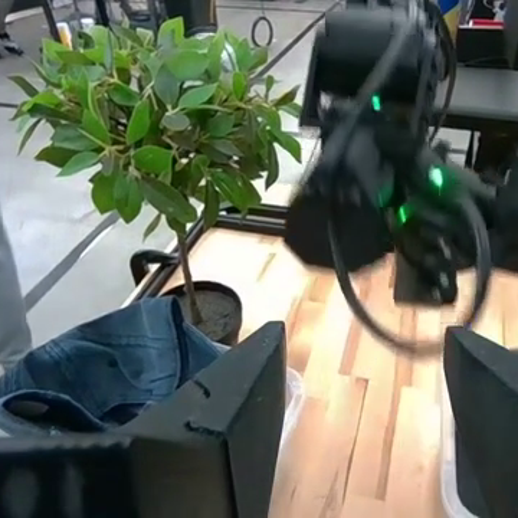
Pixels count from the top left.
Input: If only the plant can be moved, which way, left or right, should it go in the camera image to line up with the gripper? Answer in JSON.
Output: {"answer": "right"}
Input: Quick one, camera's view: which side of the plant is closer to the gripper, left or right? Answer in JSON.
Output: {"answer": "right"}
